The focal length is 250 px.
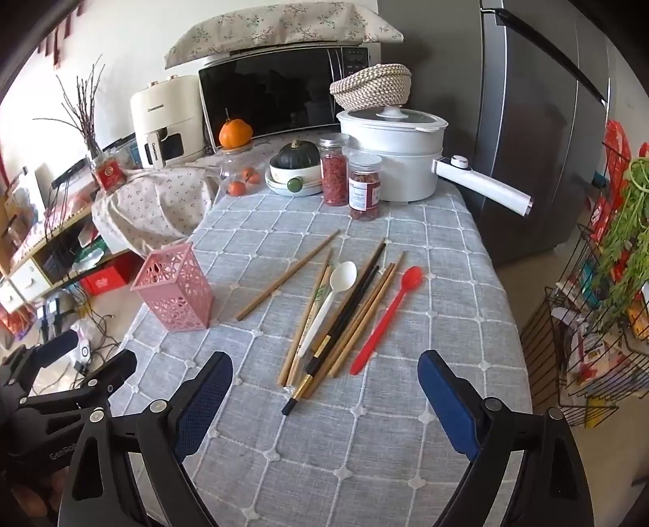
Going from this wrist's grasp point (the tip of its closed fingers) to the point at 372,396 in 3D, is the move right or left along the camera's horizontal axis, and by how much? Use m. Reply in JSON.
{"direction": "right", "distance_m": 0.048}

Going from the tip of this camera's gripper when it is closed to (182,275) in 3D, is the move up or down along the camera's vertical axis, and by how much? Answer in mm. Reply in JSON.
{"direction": "up", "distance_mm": 48}

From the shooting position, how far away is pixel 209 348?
297mm

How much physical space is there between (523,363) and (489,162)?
451 millimetres

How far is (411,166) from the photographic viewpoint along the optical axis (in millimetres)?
416

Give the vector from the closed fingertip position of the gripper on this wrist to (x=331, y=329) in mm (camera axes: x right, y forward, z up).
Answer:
(5, 173, -18)

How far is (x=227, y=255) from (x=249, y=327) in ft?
0.559

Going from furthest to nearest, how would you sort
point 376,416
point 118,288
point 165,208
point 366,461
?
1. point 118,288
2. point 165,208
3. point 376,416
4. point 366,461

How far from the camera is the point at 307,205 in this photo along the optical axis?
513 mm

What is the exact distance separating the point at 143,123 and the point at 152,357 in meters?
0.663

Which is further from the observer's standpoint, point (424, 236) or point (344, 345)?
point (424, 236)

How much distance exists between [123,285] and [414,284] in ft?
3.805

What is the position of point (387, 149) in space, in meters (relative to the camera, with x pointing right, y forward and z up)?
(0.111, 0.396, 0.246)

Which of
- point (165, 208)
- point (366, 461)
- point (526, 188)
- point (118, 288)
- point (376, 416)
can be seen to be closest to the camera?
point (366, 461)

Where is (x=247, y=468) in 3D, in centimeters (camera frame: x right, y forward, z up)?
(-8.0, 19.2, -18.4)

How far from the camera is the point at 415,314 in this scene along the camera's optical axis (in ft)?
1.022

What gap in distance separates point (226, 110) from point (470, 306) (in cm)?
68.7

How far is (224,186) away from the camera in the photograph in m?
0.605

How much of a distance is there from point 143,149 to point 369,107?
0.659m

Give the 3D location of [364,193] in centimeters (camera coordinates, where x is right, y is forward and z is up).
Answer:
(6.6, 41.4, 16.0)

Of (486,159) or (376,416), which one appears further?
(486,159)

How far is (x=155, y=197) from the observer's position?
0.584 m

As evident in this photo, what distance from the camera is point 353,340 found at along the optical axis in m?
0.288

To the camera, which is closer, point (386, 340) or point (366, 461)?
point (366, 461)

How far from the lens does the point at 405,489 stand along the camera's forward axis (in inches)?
6.55

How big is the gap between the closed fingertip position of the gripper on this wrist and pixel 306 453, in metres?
0.151

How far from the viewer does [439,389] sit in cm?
8.5
